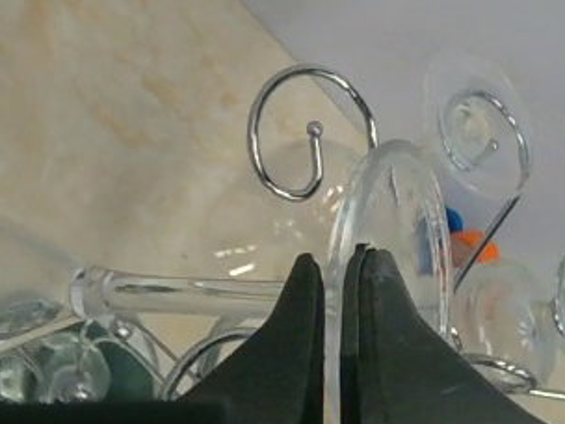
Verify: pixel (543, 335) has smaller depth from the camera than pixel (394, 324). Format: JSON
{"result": false}

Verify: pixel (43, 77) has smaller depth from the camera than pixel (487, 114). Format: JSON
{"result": false}

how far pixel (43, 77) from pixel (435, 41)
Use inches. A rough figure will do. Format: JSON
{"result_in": 13}

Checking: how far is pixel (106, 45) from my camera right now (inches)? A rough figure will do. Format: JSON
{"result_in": 25}

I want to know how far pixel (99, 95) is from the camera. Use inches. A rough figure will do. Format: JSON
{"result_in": 24}

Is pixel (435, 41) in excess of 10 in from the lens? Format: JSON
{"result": true}

